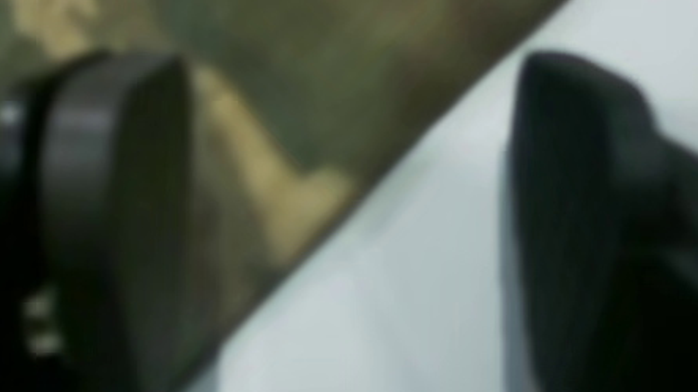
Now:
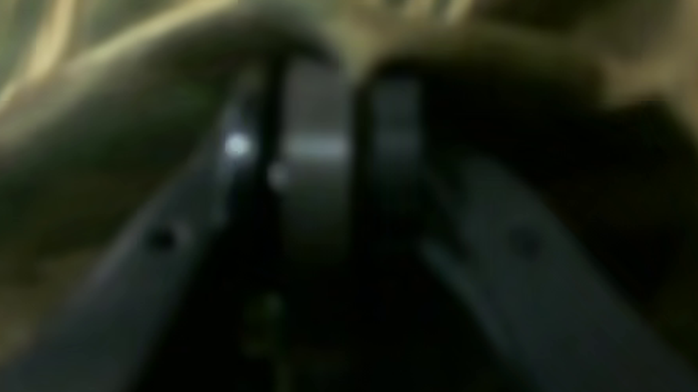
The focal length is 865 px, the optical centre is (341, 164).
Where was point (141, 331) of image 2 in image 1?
on the gripper
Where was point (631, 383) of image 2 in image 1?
on the gripper
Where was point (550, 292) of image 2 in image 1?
on the gripper
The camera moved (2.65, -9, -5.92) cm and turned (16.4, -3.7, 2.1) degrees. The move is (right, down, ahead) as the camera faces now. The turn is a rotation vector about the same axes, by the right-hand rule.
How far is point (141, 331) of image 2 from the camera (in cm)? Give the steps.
Match in image 1: it moves with the camera, so can't triangulate
Depth by eye: about 7.2 cm
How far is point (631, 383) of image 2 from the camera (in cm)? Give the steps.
Match in image 1: it moves with the camera, so can't triangulate
Depth by eye: about 6.6 cm
